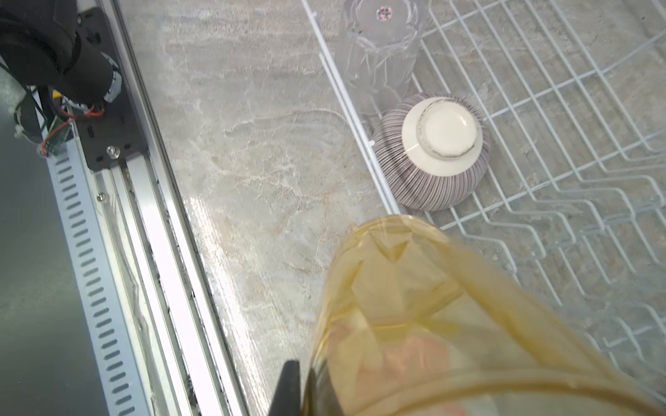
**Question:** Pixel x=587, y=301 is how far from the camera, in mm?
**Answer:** Around 329 millimeters.

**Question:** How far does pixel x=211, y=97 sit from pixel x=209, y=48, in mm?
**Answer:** It comes to 63 millimeters.

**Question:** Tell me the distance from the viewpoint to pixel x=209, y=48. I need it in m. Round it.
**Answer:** Its depth is about 0.36 meters.

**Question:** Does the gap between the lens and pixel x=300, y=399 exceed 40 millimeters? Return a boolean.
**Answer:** True

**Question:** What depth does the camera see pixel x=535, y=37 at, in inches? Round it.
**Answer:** That's 15 inches.

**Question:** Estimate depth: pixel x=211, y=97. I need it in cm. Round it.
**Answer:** The camera is 35 centimeters from pixel x=211, y=97.

